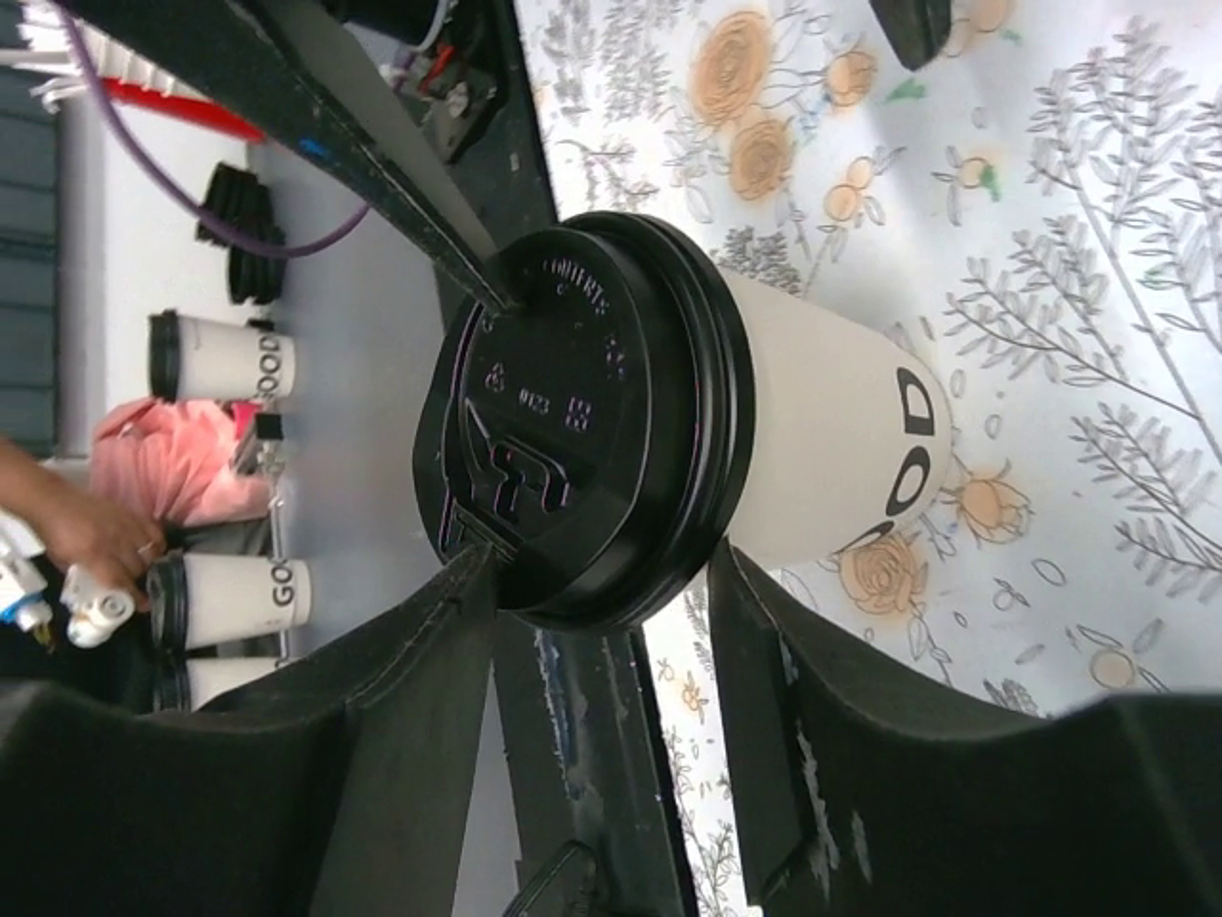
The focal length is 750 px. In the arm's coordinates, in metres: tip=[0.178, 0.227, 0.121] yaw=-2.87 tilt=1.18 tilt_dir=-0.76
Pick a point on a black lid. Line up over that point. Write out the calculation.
Black lid: at (587, 430)
Going straight down, the gripper lands at: (604, 563)
Error right in the picture ≈ 0.007 m, after correcting for the viewing angle (in raw pixels, the point is left of the landing spot)
Error up in the picture ≈ 0.025 m
Picture right, in the arm's axes = (cos(yaw), sin(yaw)) = (cos(-2.87), sin(-2.87)) = (-0.963, -0.268)
Picture up, in the arm's axes = (-sin(yaw), cos(yaw)) = (0.268, -0.963)
Move = error right × picture right + error up × picture up = 0.007 × (-0.963, -0.268) + 0.025 × (0.268, -0.963) = (0.000, -0.026) m
Target = tip + move = (0.178, 0.227) + (0.000, -0.026) = (0.178, 0.201) m
Distance to move = √(0.000² + (-0.026)²) = 0.026 m
Already lined up (within 0.02 m)? 0.026 ≥ 0.02, so no
